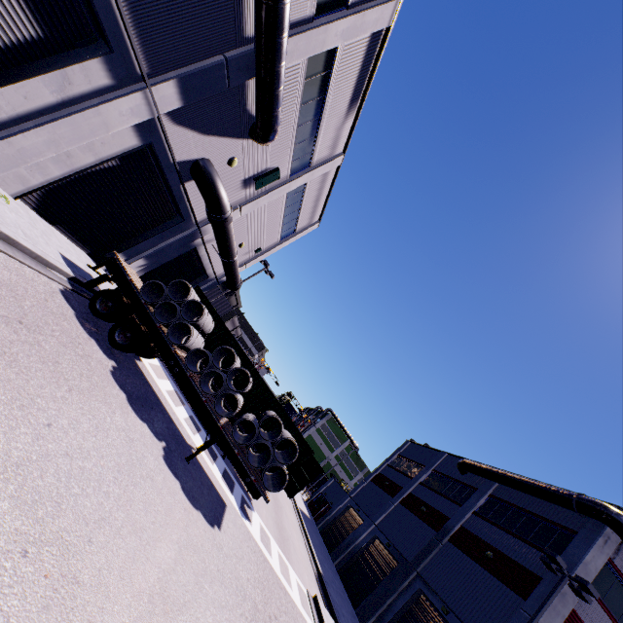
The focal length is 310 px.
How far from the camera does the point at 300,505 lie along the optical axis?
32594 millimetres

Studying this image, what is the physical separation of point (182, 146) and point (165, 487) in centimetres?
1121

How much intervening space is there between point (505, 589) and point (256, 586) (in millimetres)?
16087

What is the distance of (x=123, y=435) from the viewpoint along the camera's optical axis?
7191 mm

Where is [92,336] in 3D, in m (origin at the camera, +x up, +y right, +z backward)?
(-0.74, -6.49, -9.26)

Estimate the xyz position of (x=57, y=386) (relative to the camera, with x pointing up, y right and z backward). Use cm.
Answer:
(-145, -488, -599)

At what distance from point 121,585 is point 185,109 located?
12.3 meters

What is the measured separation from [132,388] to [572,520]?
78.9 feet

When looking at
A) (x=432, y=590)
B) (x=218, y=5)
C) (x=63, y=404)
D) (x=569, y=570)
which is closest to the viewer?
(x=63, y=404)

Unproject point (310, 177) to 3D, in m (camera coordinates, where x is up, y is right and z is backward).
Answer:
(8.21, -0.09, -19.11)

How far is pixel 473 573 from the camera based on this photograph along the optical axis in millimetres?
18781

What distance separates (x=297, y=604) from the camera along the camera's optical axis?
11.5 meters

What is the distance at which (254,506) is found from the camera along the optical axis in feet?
48.5

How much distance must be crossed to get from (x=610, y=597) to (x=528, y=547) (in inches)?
139

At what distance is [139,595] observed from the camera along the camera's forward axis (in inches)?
182

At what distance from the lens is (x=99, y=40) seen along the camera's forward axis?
7730 mm

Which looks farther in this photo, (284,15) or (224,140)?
(224,140)

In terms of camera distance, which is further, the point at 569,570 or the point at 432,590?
the point at 432,590

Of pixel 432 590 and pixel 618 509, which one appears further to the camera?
pixel 432 590

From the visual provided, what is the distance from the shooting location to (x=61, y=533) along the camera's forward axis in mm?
4035

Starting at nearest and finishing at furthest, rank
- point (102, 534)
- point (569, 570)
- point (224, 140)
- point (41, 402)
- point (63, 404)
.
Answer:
point (102, 534)
point (41, 402)
point (63, 404)
point (224, 140)
point (569, 570)

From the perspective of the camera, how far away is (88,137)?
9000mm

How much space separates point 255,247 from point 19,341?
18757 mm
